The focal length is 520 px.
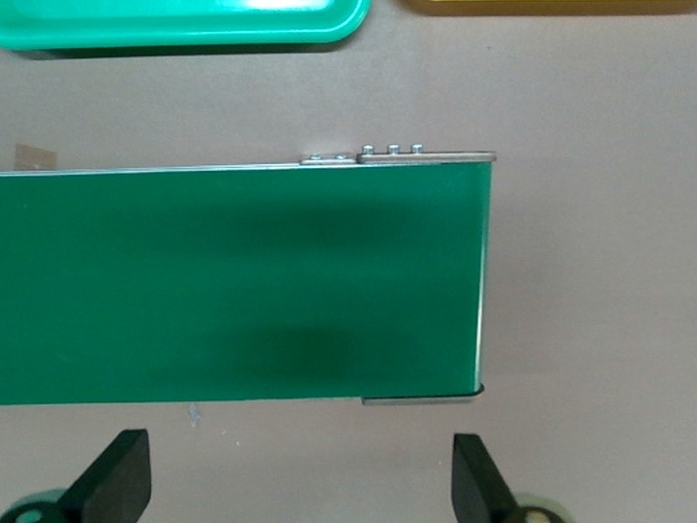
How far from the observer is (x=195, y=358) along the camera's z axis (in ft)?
1.061

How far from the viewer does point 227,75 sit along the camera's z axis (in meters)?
0.346

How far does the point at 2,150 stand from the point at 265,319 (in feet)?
0.746

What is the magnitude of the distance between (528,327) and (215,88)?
28.8cm

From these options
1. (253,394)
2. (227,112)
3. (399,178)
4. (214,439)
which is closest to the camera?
(399,178)

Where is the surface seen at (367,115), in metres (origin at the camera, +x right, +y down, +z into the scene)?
(0.013, -0.101, 0.355)

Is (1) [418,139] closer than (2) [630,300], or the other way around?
(1) [418,139]

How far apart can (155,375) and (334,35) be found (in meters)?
0.242

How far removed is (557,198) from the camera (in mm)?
373

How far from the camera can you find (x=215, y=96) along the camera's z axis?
0.350m

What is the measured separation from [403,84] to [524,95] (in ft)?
0.272

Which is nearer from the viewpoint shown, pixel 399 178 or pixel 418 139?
pixel 399 178

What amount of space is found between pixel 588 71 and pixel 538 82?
1.33 inches

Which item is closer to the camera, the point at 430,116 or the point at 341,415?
the point at 430,116

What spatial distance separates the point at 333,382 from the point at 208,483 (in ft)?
0.605

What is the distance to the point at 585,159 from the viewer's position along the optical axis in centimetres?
36.6

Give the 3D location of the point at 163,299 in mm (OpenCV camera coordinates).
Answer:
(-113, 23, 313)

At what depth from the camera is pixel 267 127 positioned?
0.356 m

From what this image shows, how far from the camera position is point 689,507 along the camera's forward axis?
0.447m

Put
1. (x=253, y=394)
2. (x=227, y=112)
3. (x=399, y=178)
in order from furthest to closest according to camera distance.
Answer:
(x=227, y=112) > (x=253, y=394) > (x=399, y=178)

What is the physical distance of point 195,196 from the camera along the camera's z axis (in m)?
0.298

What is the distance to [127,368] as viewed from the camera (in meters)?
0.324

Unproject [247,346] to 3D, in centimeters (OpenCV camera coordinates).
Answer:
(-6.3, 5.3, 32.3)
